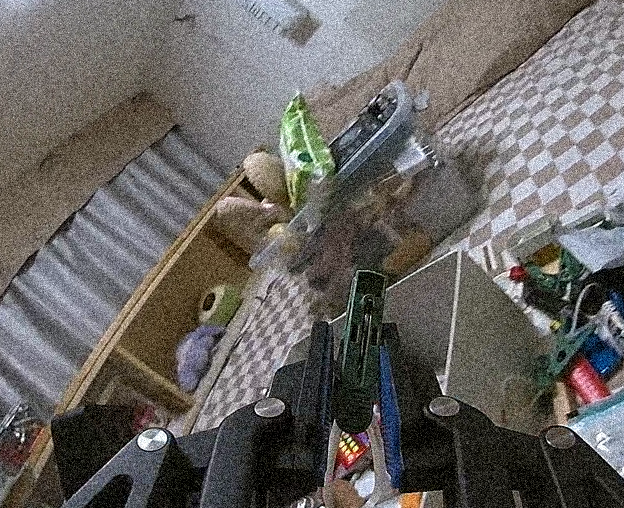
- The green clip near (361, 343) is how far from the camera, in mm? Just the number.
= 108
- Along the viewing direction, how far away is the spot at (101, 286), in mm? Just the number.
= 1158
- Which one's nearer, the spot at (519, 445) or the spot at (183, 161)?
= spot at (519, 445)
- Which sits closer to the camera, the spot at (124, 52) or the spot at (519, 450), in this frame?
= spot at (519, 450)
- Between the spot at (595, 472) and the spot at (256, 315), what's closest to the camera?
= spot at (595, 472)
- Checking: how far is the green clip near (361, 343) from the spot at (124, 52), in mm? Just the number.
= 1506
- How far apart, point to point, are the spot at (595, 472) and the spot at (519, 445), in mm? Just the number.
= 19
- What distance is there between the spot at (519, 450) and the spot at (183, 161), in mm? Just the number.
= 1708
